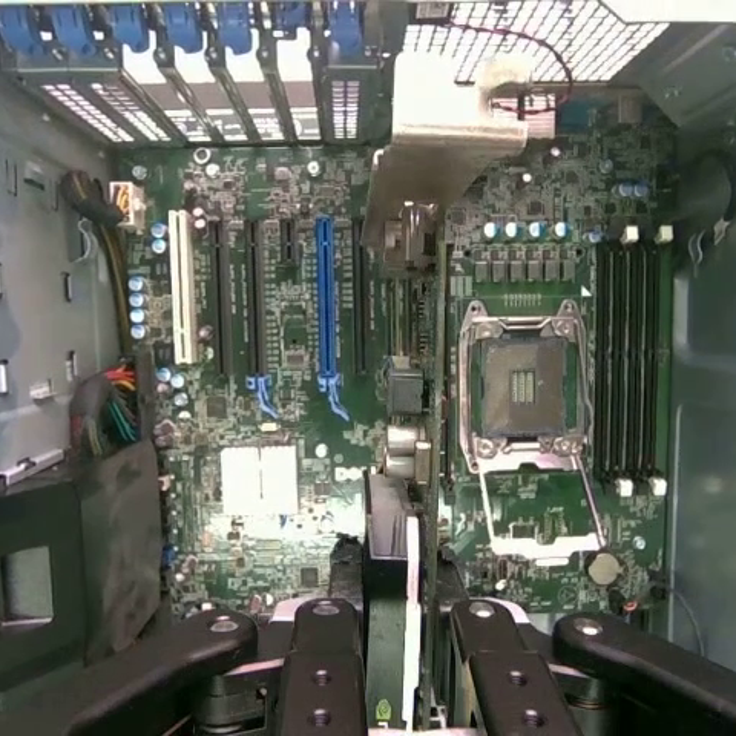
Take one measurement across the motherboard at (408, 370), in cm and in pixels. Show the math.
True size ~ 30.4 cm
Edges: (156, 386), (669, 354)
Size in pixels = sqrt((669 - 156)**2 + (386 - 354)**2) = 514 px
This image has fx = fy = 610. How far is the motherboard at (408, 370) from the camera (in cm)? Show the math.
Distance = focal length * true size / size in pixels = 610 * 30.4 / 514 = 36.1 cm
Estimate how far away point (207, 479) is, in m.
0.362
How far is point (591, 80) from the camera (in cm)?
31.0
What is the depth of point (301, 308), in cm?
35.5
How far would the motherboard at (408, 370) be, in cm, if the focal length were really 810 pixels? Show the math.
Distance = focal length * true size / size in pixels = 810 * 30.4 / 514 = 47.9 cm
